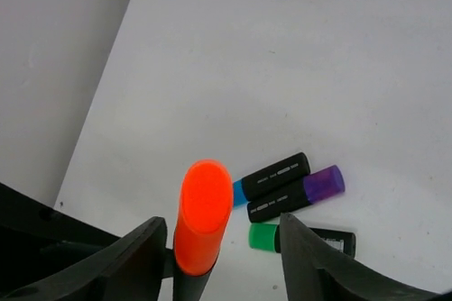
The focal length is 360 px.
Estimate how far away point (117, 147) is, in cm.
59.1
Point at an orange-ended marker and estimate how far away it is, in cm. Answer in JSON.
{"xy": [207, 198], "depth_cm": 10.4}
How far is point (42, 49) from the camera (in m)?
0.646
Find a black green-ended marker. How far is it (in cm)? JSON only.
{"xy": [264, 234], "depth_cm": 34.4}
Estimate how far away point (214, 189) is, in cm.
10.5
